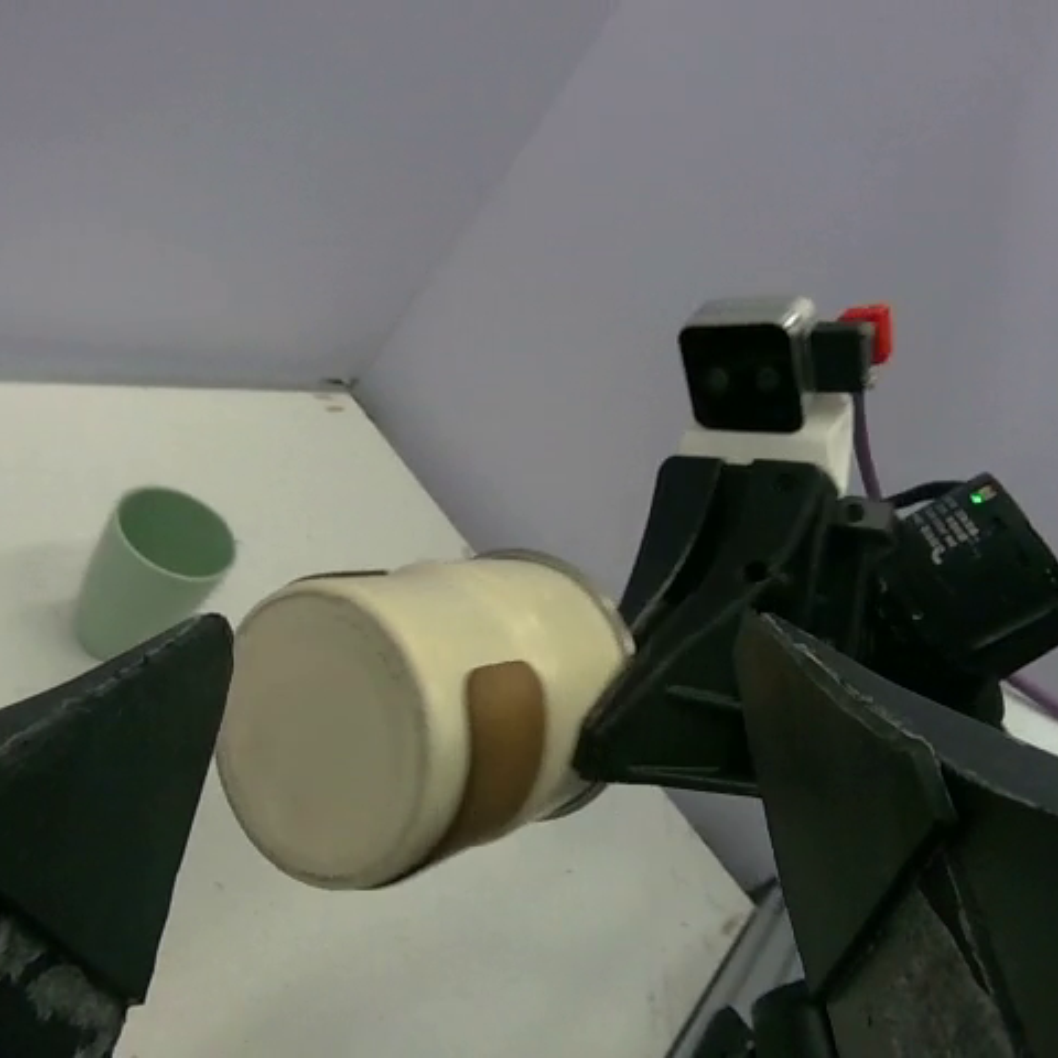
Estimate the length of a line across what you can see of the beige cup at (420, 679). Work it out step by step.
Physical size: about 6.0 cm
Endpoints: (406, 568), (444, 856)
Size in the image = sqrt((444 - 406)^2 + (856 - 568)^2) = 290 px
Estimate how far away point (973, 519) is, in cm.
30.2
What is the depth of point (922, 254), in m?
0.739
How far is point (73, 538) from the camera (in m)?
0.603
